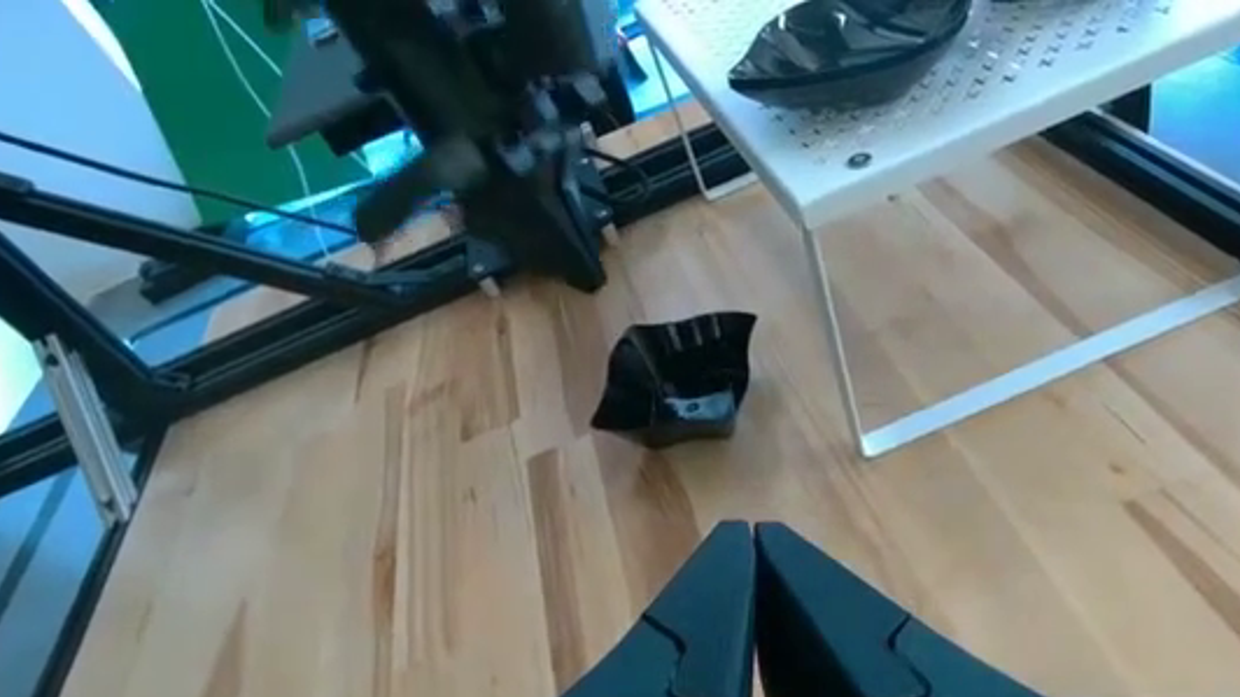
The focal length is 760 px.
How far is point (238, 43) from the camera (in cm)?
256.4
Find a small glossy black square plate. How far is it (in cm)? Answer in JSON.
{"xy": [679, 378], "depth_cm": 44.3}
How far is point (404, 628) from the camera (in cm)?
40.8
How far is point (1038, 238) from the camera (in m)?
0.458
